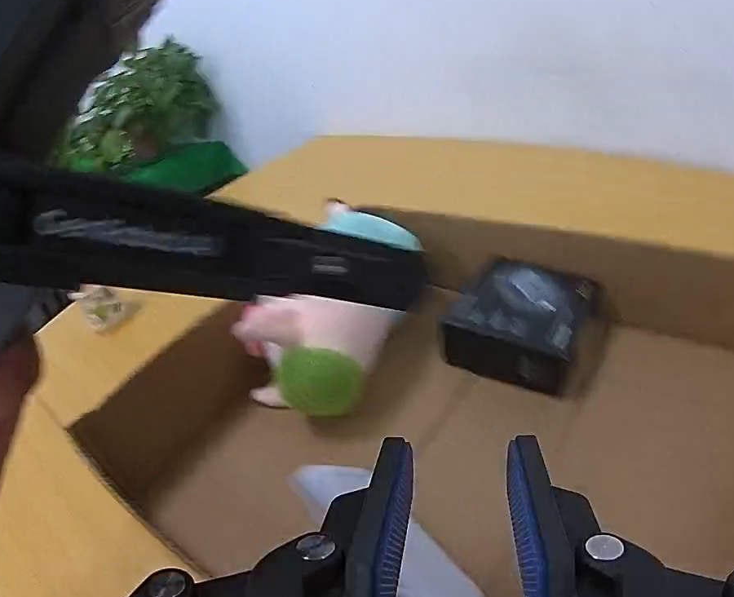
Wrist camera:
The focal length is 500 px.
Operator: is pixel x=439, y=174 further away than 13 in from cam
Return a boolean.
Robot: true
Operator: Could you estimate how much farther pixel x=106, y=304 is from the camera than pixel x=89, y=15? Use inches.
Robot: Close to 18.4 in.
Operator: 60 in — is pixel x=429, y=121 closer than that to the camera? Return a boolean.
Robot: true
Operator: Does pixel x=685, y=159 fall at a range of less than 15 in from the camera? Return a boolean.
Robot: false
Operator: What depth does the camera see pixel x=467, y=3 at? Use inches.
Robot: 28.2 in, roughly.
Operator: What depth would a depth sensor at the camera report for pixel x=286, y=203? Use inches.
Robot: The camera is 30.5 in from pixel x=286, y=203.
